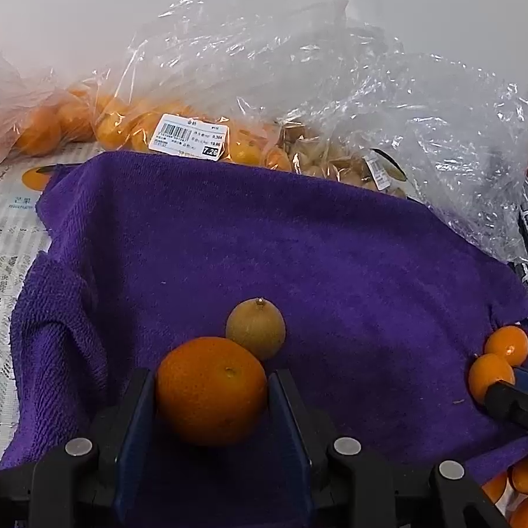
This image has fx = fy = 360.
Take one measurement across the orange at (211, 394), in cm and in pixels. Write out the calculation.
True size ≈ 3.7 cm
Endpoints: (211, 336), (211, 446)
Size in pixels = 446 - 336 = 110 px
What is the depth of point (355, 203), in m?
0.248
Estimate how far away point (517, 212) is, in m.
0.263
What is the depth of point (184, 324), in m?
0.168
